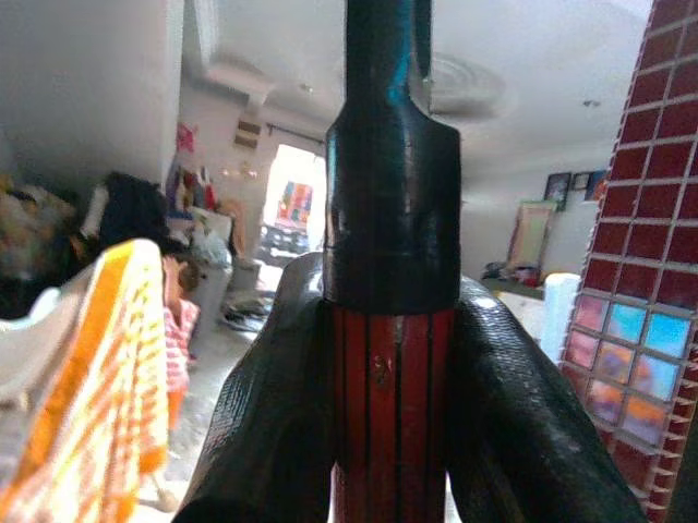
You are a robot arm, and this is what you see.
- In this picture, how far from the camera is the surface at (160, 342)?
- About 115cm.
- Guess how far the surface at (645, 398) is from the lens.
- Maybe 49cm.
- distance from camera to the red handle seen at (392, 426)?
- Maybe 7cm.
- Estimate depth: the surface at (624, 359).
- About 52cm from the camera.
